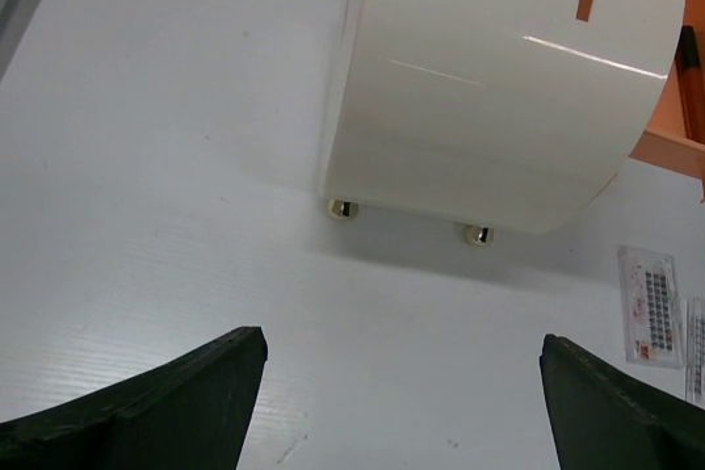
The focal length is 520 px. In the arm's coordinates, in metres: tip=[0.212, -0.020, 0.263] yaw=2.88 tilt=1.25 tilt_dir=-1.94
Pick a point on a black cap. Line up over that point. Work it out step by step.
Black cap: at (687, 50)
Spot straight below the gripper: (299, 421)
Offset right in the image: about 0.219 m
Offset up in the image: about 0.239 m
Image right, in the arm's axes = (cos(yaw), sin(yaw)) = (cos(2.88), sin(2.88)) = (-0.966, 0.259)
Image up, in the arm's axes = (-sin(yaw), cos(yaw)) = (-0.259, -0.966)
Move = offset right * image right + offset up * image up = 0.219 * (-0.966, 0.259) + 0.239 * (-0.259, -0.966) = (-0.273, -0.174) m
New position = tip + move = (0.212, -0.020) + (-0.273, -0.174) = (-0.061, -0.194) m
Distance to move = sqrt((-0.273)^2 + (-0.174)^2) = 0.324 m
Lined up already (within 0.02 m)? 0.324 >= 0.02, so no
